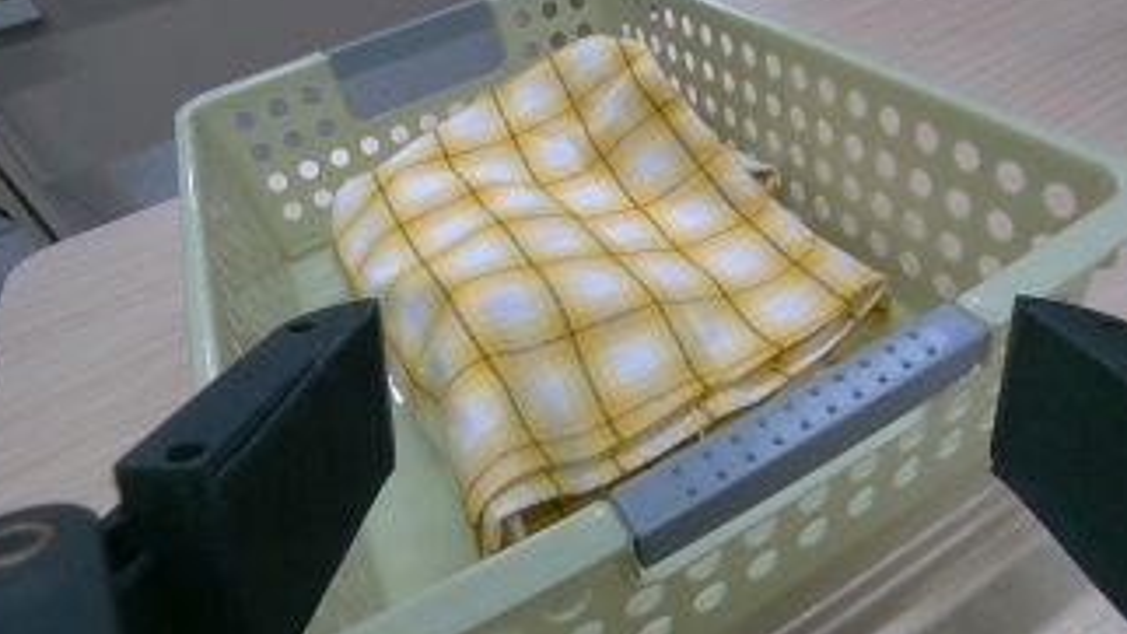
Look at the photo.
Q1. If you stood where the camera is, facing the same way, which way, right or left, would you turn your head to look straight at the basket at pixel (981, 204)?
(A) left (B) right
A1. B

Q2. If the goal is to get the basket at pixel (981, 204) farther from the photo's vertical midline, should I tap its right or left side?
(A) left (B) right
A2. A

